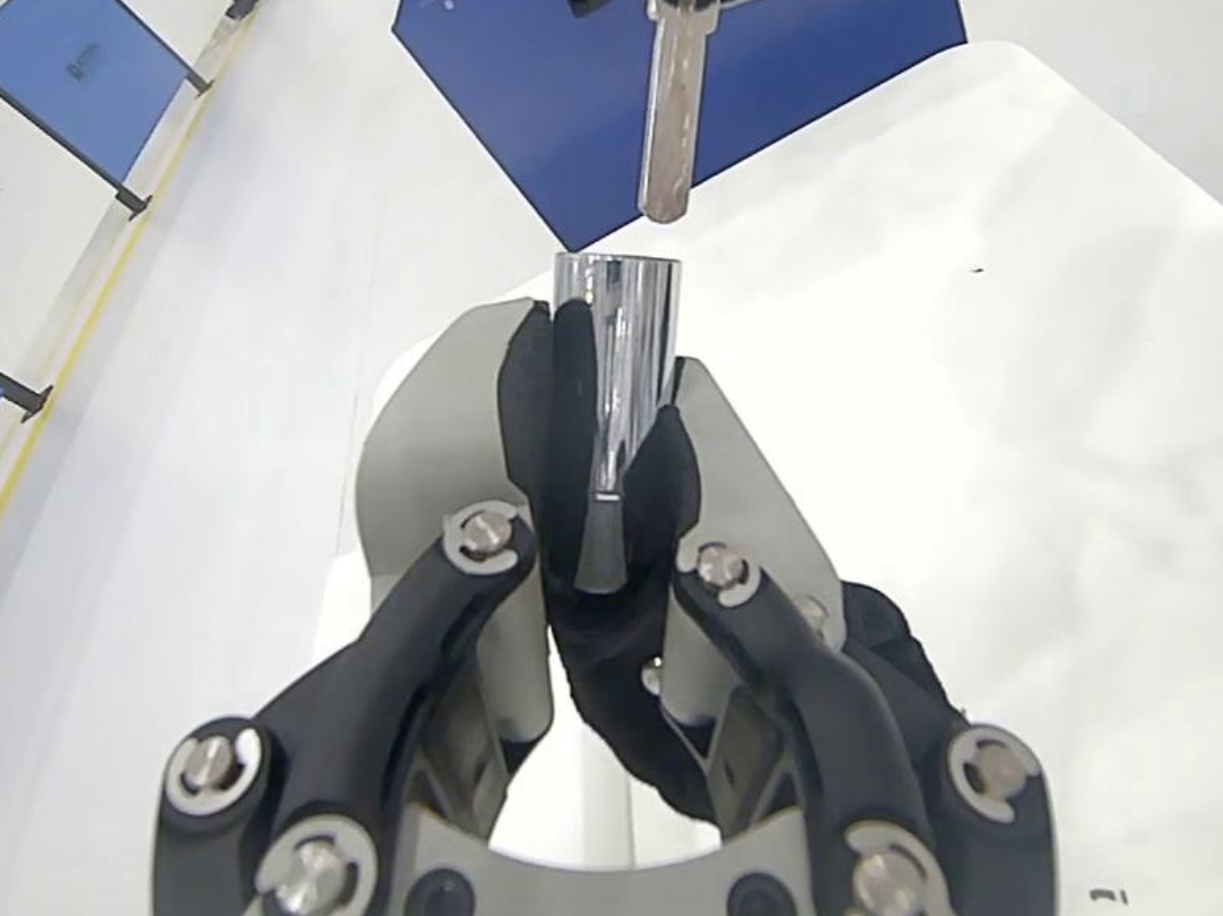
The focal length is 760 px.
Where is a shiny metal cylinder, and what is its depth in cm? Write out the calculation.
Location: (628, 296)
Edges: (604, 591), (616, 255)
Span in pixels = √((616 − 604)² + (591 − 255)²) = 336 px
True span ≈ 5.0 cm
Distance from the camera = focal length × true span ÷ span in pixels = 760 × 5.0 ÷ 336 = 11.3 cm
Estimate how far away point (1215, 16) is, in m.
1.235
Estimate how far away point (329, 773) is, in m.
0.065
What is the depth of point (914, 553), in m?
0.368
